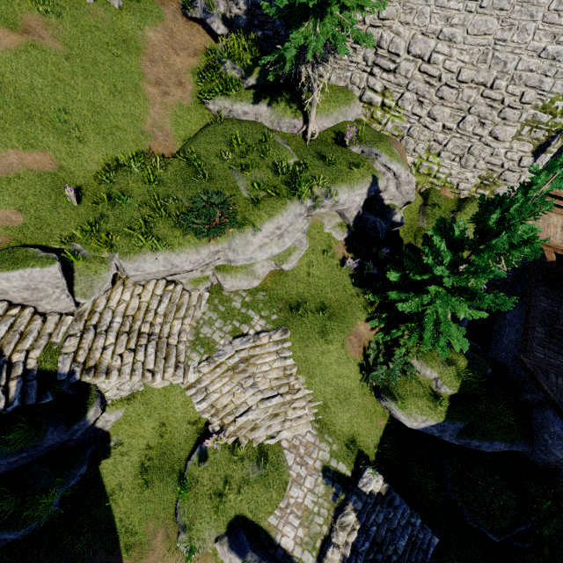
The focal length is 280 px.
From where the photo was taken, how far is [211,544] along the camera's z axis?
9.00 m

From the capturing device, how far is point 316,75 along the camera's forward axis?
32.3 ft

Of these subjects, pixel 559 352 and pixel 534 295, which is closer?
pixel 559 352

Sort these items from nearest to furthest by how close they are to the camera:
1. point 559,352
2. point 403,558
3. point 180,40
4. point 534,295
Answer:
point 403,558 → point 559,352 → point 534,295 → point 180,40

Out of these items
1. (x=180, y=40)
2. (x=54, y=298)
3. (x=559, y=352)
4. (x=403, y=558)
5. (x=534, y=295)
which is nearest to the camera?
(x=54, y=298)

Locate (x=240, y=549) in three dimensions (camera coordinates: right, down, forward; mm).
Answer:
(-1232, 8066, 8477)

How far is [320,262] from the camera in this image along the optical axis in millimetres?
12031

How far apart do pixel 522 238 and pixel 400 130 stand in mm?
8806

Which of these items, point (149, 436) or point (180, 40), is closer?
point (149, 436)

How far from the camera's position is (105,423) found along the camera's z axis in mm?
9406

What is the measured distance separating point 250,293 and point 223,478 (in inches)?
262

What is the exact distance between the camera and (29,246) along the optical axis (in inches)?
362

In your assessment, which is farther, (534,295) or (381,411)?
(534,295)

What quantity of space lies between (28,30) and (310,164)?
11.5 meters

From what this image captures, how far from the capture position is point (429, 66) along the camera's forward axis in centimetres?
1128

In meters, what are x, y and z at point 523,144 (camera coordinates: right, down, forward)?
(10.32, -5.82, 11.98)

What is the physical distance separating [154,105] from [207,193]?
18.7ft

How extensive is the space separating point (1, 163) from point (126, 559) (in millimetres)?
13769

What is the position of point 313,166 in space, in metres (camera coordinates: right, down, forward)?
(1.29, -4.60, 11.28)

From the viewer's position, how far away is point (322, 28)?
8844 mm

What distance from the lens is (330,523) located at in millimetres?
9461

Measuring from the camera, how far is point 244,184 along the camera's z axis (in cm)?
1088

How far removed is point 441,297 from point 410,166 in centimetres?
854
